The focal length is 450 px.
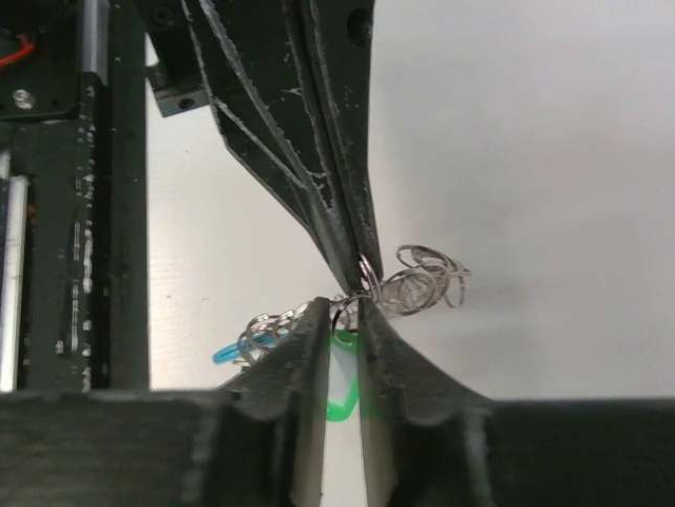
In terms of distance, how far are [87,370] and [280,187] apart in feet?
0.779

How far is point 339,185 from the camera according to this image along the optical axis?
5.39 inches

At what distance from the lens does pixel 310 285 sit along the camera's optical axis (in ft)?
1.104

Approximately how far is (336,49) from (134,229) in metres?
0.280

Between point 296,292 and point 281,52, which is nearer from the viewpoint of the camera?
point 281,52

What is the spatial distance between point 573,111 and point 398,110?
0.499ft

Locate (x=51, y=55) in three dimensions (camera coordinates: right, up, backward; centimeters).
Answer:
(-23.1, 15.9, -36.7)

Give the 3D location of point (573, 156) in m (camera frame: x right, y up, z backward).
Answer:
(0.196, 0.080, -0.371)

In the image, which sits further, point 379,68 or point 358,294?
point 379,68

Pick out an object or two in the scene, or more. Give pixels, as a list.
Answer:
- green-tagged key [345, 386]

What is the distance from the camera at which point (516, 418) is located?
0.107 feet

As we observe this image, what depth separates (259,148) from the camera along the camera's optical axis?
16.3cm

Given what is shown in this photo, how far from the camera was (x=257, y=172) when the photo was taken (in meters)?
0.170

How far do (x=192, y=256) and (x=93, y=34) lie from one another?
0.701ft

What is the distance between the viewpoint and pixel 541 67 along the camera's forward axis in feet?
1.289

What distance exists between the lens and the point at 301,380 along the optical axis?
3.25 inches

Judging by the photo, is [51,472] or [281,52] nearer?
[51,472]

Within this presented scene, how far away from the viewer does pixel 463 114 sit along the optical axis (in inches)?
14.88
